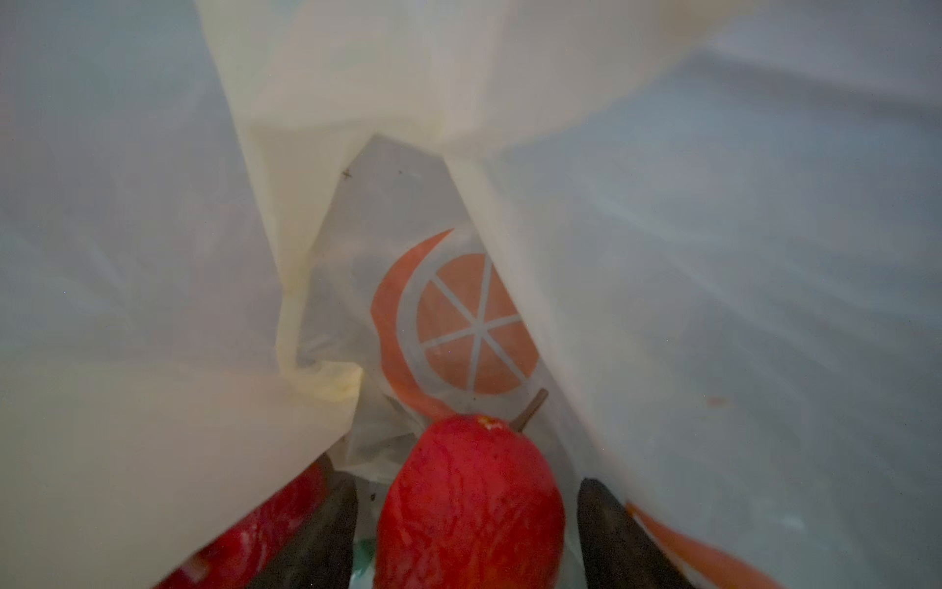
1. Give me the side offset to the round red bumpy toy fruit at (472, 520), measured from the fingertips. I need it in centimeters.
Maybe 0.1 cm right.
